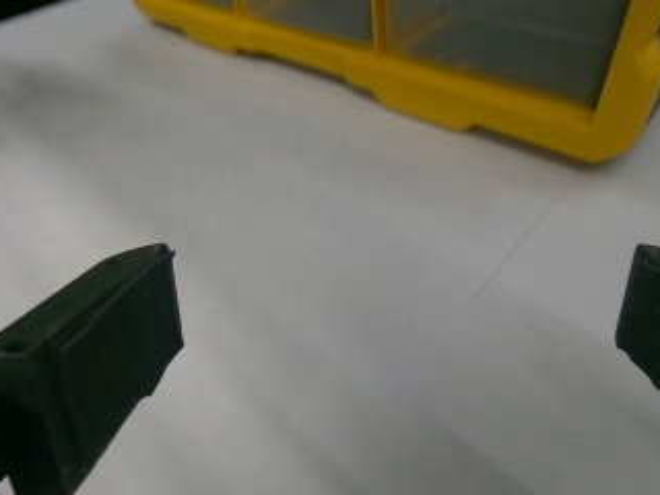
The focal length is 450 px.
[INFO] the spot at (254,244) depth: 7.6 inches
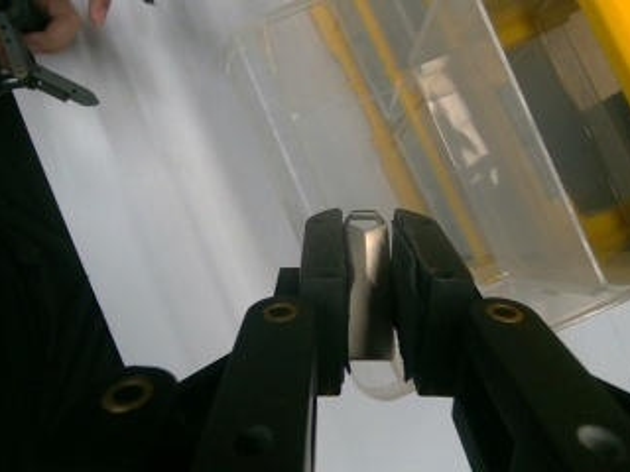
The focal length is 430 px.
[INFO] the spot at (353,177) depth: 16.5 inches
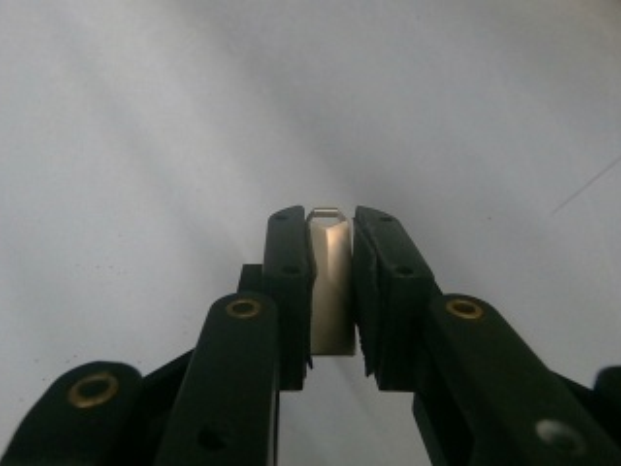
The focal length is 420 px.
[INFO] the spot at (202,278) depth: 5.2 inches
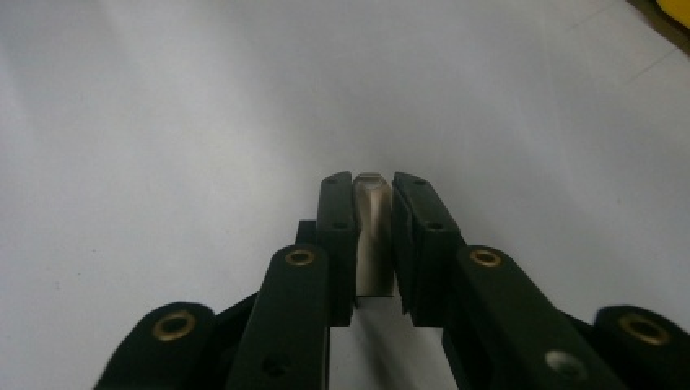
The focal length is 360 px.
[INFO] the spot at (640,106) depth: 5.1 inches
